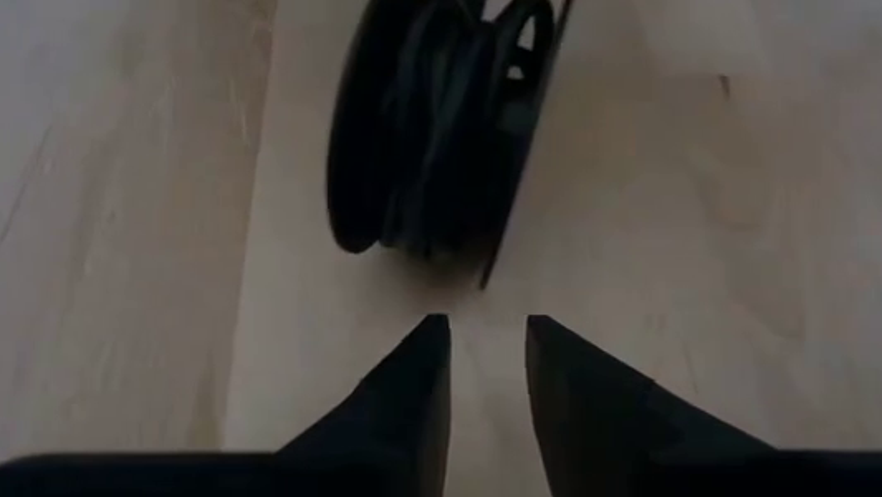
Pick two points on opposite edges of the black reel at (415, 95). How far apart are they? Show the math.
Physical span ~ 3.7 cm
Edge pixels: (344, 75), (533, 130)
Apparent span = sqrt((533 - 344)**2 + (130 - 75)**2) = 197 px
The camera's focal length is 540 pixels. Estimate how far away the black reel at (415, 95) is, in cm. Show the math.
Distance = focal length * physical span / apparent span = 540 * 3.7 / 197 = 10.1 cm
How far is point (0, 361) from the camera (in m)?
0.13
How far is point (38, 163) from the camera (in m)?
0.16
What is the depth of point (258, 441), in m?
0.12
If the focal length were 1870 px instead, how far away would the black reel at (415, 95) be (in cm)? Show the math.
Distance = focal length * physical span / apparent span = 1870 * 3.7 / 197 = 35.1 cm
